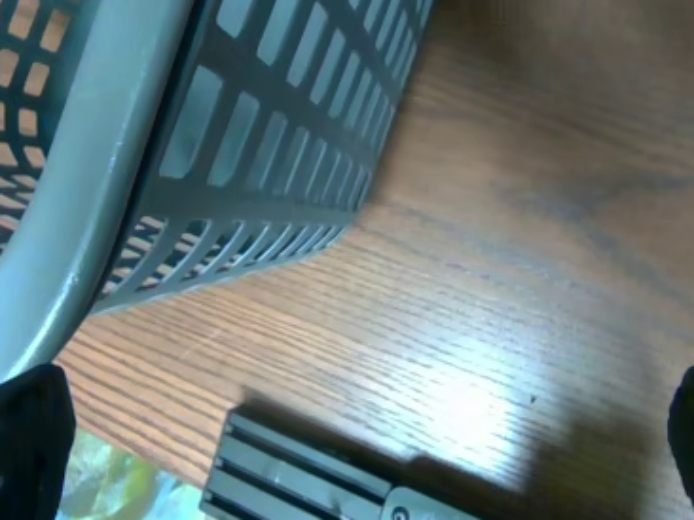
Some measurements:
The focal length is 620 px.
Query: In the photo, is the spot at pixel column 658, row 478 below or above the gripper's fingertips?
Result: Below
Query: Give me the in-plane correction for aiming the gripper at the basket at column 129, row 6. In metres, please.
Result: Left 0.04 m / up 0.05 m
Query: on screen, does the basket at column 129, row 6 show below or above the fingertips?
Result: Above
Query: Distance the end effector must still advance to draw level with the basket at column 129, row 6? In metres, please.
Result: Approximately 0.04 m
